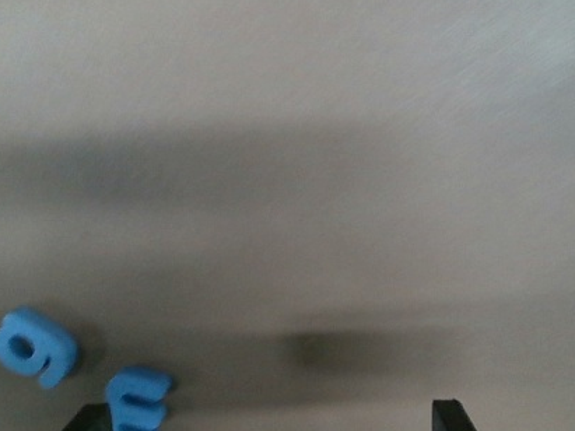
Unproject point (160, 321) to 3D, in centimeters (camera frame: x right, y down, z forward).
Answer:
(-5.2, 4.3, 22.5)

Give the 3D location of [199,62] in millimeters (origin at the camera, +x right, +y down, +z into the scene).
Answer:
(-33, -57, 202)

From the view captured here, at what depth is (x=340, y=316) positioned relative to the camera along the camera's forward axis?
0.701ft

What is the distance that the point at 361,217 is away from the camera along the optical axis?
205mm

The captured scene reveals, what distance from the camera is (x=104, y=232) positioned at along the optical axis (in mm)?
221

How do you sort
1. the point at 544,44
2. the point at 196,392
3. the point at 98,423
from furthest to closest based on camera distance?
1. the point at 196,392
2. the point at 544,44
3. the point at 98,423

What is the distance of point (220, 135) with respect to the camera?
0.206 metres

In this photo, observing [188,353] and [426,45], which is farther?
[188,353]

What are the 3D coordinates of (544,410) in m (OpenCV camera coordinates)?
(0.102, 0.077, 0.209)

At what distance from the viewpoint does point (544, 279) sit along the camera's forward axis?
0.653 ft

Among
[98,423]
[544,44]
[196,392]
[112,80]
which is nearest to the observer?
[98,423]

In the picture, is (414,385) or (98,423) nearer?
(98,423)

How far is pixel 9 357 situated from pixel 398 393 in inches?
6.40

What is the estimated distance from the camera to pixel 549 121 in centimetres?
18.8

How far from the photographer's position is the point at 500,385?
209mm

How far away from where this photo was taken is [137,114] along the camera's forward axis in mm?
210

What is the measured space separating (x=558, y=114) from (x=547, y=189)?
0.027 m

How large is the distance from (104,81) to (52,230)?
0.065 m

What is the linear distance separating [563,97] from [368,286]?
0.322 feet

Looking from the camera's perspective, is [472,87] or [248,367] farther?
[248,367]

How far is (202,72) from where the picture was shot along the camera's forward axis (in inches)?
7.98

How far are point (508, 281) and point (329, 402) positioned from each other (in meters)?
0.086

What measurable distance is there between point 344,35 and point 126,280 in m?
0.129
